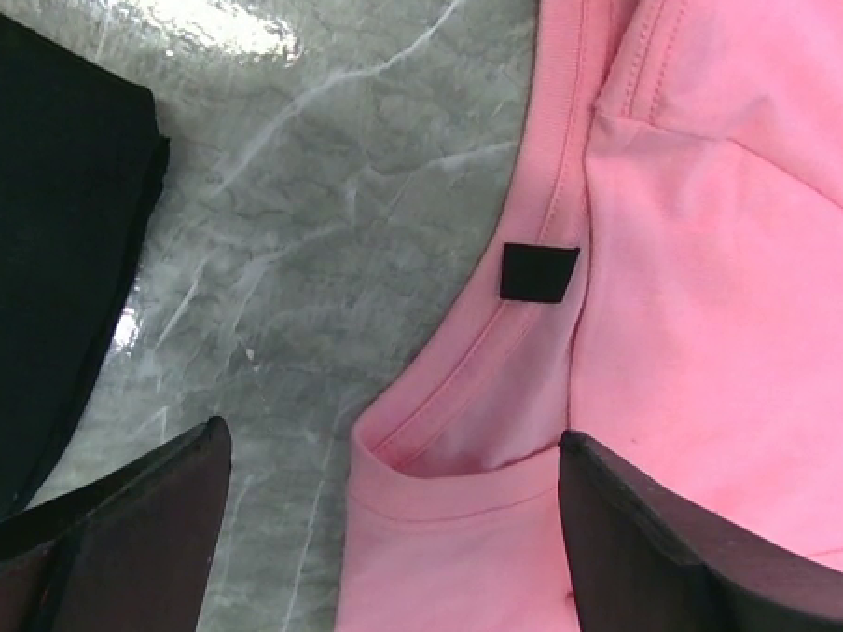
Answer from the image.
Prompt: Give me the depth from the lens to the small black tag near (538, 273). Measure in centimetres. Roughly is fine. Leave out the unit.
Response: 20

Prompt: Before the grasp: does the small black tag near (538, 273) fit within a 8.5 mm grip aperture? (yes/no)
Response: No

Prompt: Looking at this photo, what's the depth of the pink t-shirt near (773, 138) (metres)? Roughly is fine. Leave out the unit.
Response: 0.21

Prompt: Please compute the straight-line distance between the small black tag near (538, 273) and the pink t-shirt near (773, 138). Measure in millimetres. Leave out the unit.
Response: 80

